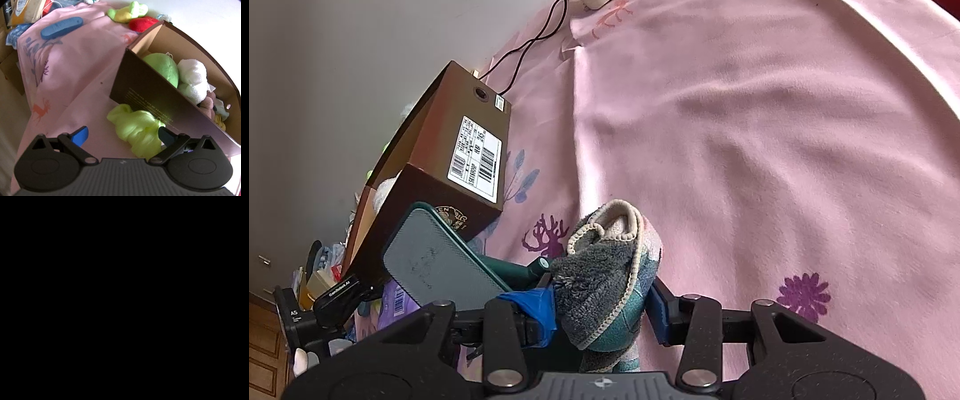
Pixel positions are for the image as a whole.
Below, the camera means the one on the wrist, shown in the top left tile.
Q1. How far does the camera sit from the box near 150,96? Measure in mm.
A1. approximately 128 mm

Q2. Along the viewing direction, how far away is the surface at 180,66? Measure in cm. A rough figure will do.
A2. approximately 18 cm

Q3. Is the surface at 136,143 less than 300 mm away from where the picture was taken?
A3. yes

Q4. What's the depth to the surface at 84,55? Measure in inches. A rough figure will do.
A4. approximately 9 in

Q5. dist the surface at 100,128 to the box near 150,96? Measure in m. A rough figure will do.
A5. approximately 0.09 m

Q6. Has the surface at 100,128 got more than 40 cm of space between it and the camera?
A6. no

